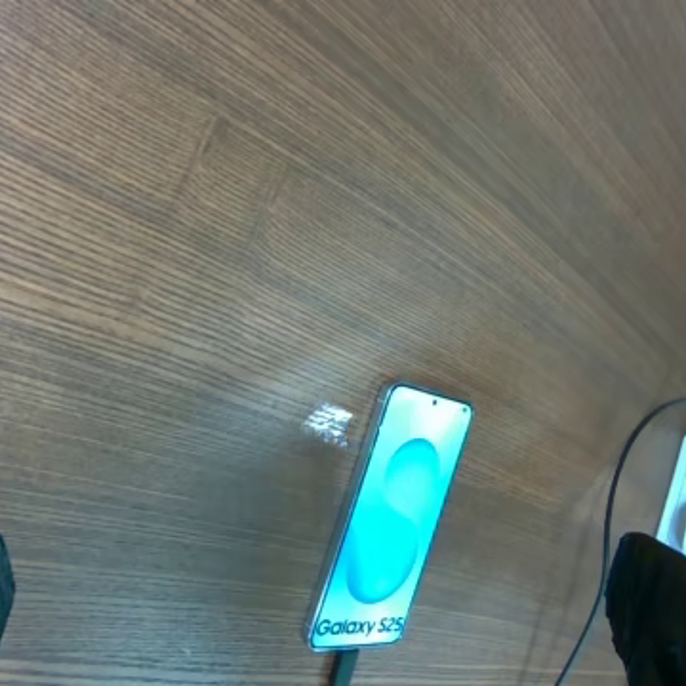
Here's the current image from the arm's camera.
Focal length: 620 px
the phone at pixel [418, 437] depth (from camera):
33cm.
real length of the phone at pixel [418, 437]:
15cm.
